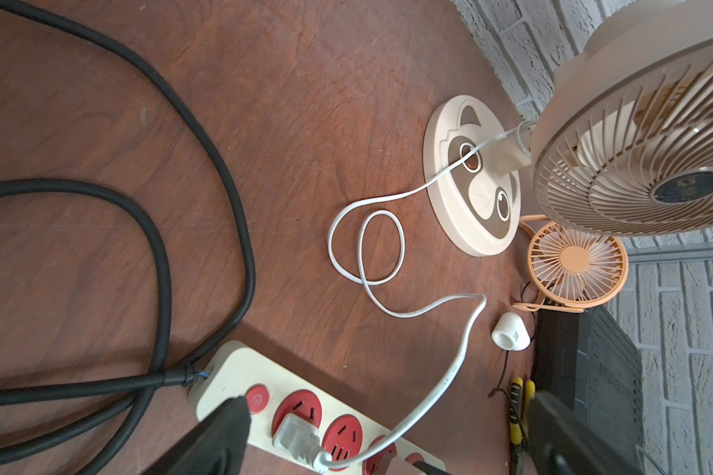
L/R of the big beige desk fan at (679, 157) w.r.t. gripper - Right.
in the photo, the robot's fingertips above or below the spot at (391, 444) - Above.
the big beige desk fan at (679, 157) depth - 230 mm.
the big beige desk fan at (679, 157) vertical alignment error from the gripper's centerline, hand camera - 36 mm up.
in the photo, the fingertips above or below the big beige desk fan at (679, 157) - Below.
